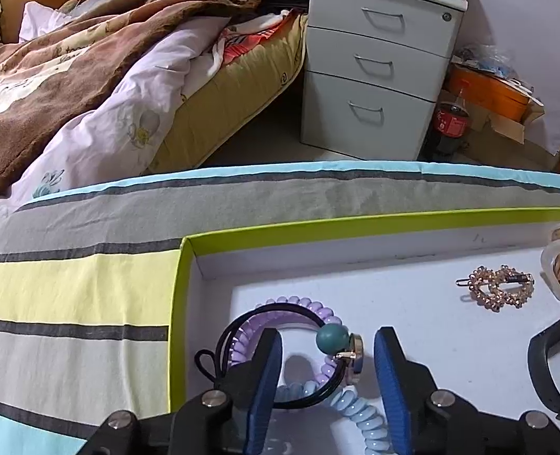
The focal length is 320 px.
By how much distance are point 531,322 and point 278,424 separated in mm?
146

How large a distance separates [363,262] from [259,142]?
37.48 inches

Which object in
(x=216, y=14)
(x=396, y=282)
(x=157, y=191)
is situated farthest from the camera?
(x=216, y=14)

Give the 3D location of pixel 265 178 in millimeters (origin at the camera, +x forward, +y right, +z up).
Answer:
(205, -10, 31)

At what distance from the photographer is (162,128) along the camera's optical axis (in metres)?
0.466

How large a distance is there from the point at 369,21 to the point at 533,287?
76.4 cm

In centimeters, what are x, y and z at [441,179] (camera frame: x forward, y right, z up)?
(20.5, 11.2, 3.6)

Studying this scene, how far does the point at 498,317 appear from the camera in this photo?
13.7 centimetres

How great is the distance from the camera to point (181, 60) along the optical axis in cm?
50.4

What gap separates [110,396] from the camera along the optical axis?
120 mm

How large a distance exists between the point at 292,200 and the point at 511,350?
0.495 ft

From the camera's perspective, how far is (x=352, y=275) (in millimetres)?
157

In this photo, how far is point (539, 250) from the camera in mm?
162

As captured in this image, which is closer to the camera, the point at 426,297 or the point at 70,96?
the point at 426,297

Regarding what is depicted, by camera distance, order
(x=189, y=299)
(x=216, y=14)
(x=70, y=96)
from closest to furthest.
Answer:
(x=189, y=299) < (x=70, y=96) < (x=216, y=14)

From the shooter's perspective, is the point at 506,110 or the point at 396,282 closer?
the point at 396,282

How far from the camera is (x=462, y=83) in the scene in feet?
2.735

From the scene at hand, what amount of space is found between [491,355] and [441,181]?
0.412ft

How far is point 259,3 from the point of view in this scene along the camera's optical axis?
72.1 centimetres

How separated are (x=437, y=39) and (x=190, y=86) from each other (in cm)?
57.8

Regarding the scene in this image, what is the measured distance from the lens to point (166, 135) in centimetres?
52.4

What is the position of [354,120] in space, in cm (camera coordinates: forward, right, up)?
(90.1, 21.3, 32.2)

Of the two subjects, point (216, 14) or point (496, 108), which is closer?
point (216, 14)
